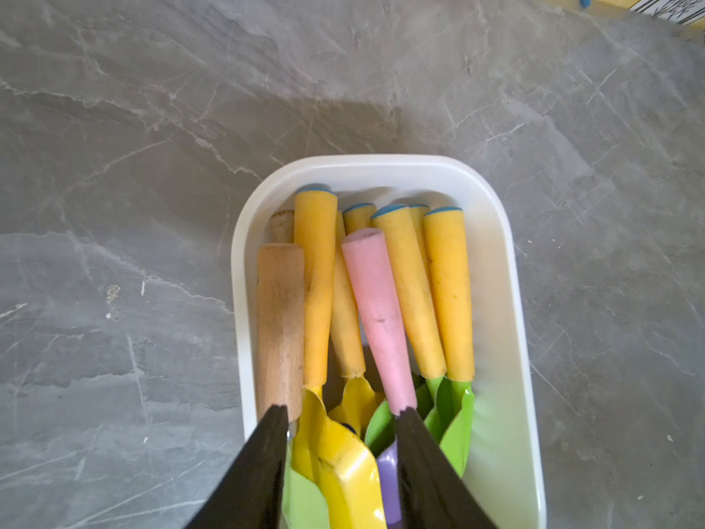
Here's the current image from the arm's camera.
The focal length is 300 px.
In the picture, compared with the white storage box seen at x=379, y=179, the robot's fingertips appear lower.
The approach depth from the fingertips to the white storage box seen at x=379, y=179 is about 11.0 cm.
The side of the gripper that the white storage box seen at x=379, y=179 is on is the right.
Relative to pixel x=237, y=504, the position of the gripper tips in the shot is higher.
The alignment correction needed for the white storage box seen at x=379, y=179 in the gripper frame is 2.6 cm right and 4.8 cm up.
